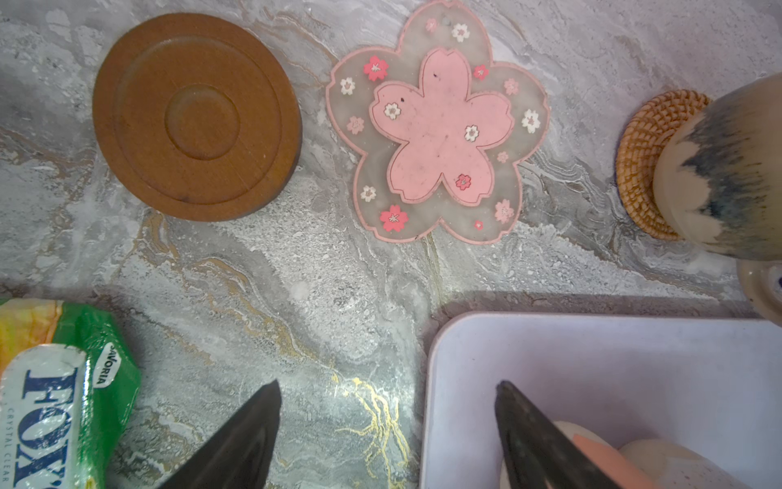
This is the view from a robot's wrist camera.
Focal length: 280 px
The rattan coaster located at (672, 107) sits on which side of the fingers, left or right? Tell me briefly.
Should be right.
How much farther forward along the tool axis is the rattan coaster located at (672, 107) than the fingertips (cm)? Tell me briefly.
Around 15.3 cm forward.
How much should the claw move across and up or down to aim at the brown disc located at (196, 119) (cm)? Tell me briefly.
Just 11.2 cm left and 7.5 cm up.
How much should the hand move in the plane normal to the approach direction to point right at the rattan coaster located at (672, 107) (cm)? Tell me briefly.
Shift 20.4 cm right and 7.9 cm up.
